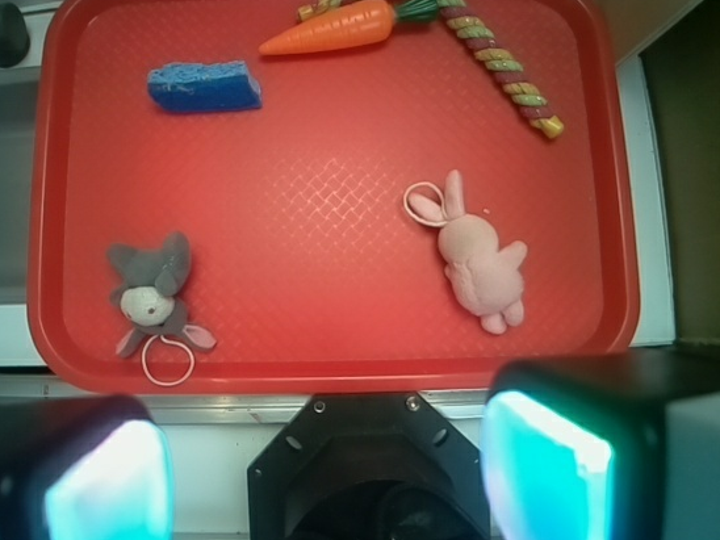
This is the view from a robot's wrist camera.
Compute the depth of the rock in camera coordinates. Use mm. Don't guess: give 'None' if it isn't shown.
None

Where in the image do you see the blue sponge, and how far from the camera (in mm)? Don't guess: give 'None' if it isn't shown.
(x=205, y=86), 274 millimeters

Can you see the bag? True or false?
false

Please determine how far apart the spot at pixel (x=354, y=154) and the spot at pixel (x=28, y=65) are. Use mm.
about 261 millimeters

